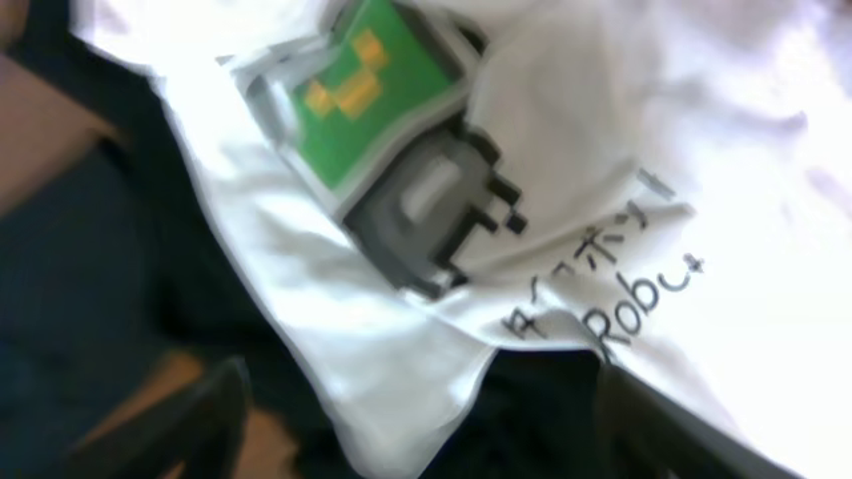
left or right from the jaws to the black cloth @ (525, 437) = right
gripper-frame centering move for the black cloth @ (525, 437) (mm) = 37 to the right, 59 down
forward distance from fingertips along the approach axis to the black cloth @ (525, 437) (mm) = 40
